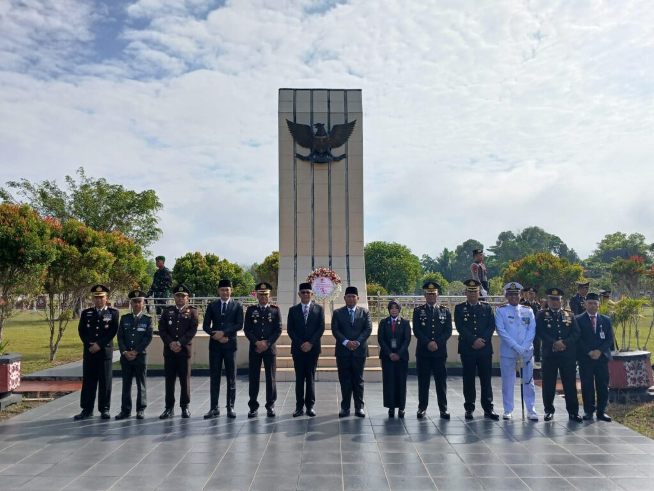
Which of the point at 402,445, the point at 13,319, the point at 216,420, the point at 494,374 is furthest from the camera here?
the point at 13,319

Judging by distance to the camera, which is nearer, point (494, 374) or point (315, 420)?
point (315, 420)

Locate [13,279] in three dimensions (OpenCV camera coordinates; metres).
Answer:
(-5.37, 0.59, 8.70)

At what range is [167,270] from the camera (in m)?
10.1

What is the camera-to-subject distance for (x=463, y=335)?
6016 mm

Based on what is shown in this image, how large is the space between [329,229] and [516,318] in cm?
570

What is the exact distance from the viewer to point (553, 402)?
594 cm

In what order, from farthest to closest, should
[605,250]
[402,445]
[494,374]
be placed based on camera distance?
[605,250]
[494,374]
[402,445]

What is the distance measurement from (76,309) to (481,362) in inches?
700

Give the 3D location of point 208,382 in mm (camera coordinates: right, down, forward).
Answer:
(-1925, 2226, 8242)

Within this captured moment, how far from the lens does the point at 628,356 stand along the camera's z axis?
6719 mm

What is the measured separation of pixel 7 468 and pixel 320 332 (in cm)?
332

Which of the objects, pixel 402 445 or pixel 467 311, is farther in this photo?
pixel 467 311

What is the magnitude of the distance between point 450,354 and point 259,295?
4.55 meters

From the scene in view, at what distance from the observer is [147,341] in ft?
19.9

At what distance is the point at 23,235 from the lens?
27.3 feet

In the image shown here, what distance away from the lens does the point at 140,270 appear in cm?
1455

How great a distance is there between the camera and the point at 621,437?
16.7 feet

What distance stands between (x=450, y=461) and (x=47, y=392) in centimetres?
622

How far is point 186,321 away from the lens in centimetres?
607

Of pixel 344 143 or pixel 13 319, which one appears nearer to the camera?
pixel 344 143

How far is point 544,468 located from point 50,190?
28.3 metres

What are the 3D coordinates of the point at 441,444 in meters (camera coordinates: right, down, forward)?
(1.09, 1.89, 4.82)
